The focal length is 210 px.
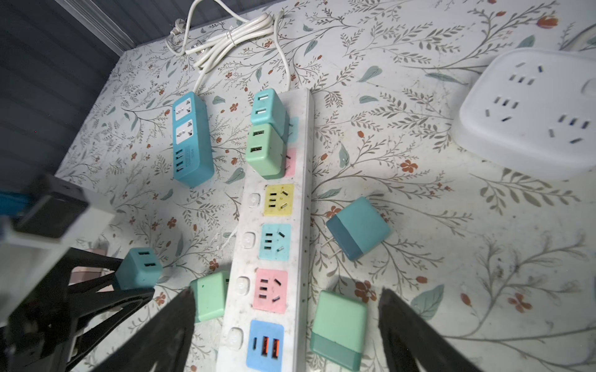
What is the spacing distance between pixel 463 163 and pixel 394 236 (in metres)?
0.09

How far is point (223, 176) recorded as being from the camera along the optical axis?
0.31 m

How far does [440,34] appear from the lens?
26.1 cm

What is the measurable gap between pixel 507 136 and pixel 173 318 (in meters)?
0.26

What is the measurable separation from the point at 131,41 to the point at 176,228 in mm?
679

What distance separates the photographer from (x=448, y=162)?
208 millimetres

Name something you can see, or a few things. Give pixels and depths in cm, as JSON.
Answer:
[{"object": "green plug", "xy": [338, 325], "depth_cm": 17.2}, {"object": "teal plug", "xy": [358, 227], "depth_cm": 19.3}, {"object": "white power strip", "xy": [248, 219], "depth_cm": 23.5}]

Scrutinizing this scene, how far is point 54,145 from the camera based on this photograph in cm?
54.2

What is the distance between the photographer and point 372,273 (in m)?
0.20

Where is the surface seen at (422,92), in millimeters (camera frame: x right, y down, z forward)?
(158, -97, 243)

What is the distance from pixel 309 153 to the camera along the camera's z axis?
0.817ft

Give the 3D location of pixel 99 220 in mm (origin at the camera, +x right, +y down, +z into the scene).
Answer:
(-146, 29, 163)

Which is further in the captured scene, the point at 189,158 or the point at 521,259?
the point at 189,158

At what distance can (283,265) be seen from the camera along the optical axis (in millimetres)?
202

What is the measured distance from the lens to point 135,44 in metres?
0.67

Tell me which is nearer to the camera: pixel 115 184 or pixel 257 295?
pixel 257 295

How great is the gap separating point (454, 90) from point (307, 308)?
26.9cm
